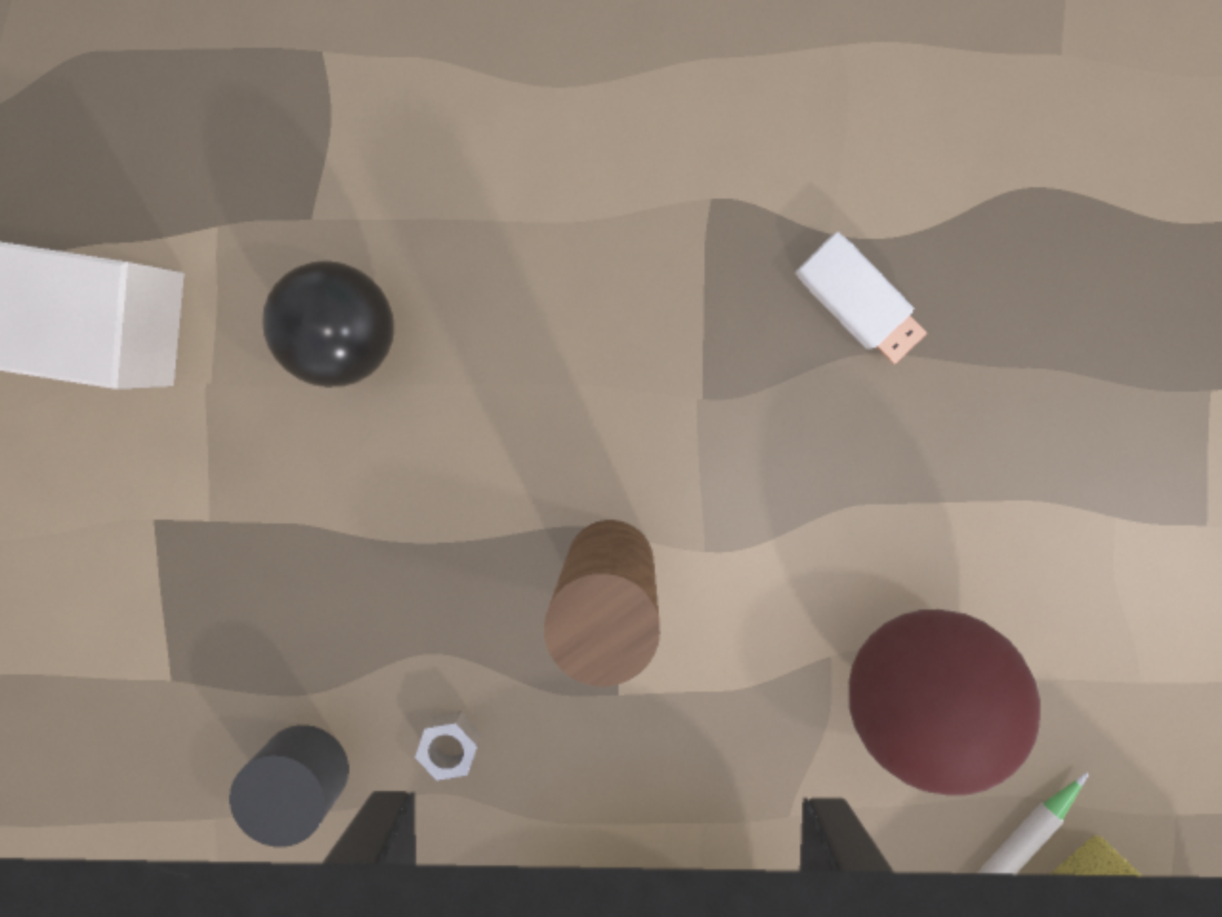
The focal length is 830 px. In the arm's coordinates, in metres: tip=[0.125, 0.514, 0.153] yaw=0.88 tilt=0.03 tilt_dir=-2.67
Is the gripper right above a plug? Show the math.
Plug: pixel (860, 298)
Spot straight below the gripper: (618, 654)
Error right in the image ≈ 0.075 m
Error up in the image ≈ 0.097 m
Image right, in the arm's axes = (cos(yaw), sin(yaw)) = (cos(0.88), sin(0.88)) = (0.637, 0.771)
Image up, in the arm's axes = (-sin(yaw), cos(yaw)) = (-0.771, 0.637)
Move = error right * image right + error up * image up = 0.075 * (0.637, 0.771) + 0.097 * (-0.771, 0.637) = (-0.027, 0.120) m
Goal = tip + move = (0.125, 0.514) + (-0.027, 0.120) = (0.098, 0.634) m
Length of the move = sqrt((-0.027)^2 + 0.120^2) = 0.123 m
Lined up (within 0.02 m)? 0.123 >= 0.02, so no
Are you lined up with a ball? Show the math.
Ball: pixel (944, 702)
Spot straight below the gripper: (618, 654)
Error right in the image ≈ 0.093 m
Error up in the image ≈ -0.020 m
Image right, in the arm's axes = (cos(yaw), sin(yaw)) = (cos(0.88), sin(0.88)) = (0.637, 0.771)
Image up, in the arm's axes = (-sin(yaw), cos(yaw)) = (-0.771, 0.637)
Move = error right * image right + error up * image up = 0.093 * (0.637, 0.771) + (-0.020) * (-0.771, 0.637) = (0.075, 0.059) m
Goal = tip + move = (0.125, 0.514) + (0.075, 0.059) = (0.200, 0.573) m
Length of the move = sqrt(0.075^2 + 0.059^2) = 0.095 m
Lined up (within 0.02 m)? 0.095 >= 0.02, so no
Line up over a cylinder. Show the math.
Cylinder: pixel (604, 606)
Spot straight below the gripper: (618, 654)
Error right in the image ≈ -0.004 m
Error up in the image ≈ 0.012 m
Image right, in the arm's axes = (cos(yaw), sin(yaw)) = (cos(0.88), sin(0.88)) = (0.637, 0.771)
Image up, in the arm's axes = (-sin(yaw), cos(yaw)) = (-0.771, 0.637)
Move = error right * image right + error up * image up = -0.004 * (0.637, 0.771) + 0.012 * (-0.771, 0.637) = (-0.012, 0.005) m
Goal = tip + move = (0.125, 0.514) + (-0.012, 0.005) = (0.113, 0.519) m
Length of the move = sqrt((-0.012)^2 + 0.005^2) = 0.013 m
Lined up before the move (within 0.02 m)? 0.013 < 0.02, so yes
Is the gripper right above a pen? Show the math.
Pen: pixel (1033, 831)
Spot straight below the gripper: (618, 654)
Error right in the image ≈ 0.145 m
Error up in the image ≈ -0.085 m
Image right, in the arm's axes = (cos(yaw), sin(yaw)) = (cos(0.88), sin(0.88)) = (0.637, 0.771)
Image up, in the arm's axes = (-sin(yaw), cos(yaw)) = (-0.771, 0.637)
Move = error right * image right + error up * image up = 0.145 * (0.637, 0.771) + (-0.085) * (-0.771, 0.637) = (0.158, 0.058) m
Goal = tip + move = (0.125, 0.514) + (0.158, 0.058) = (0.283, 0.572) m
Length of the move = sqrt(0.158^2 + 0.058^2) = 0.168 m
Lined up (within 0.02 m)? 0.168 >= 0.02, so no
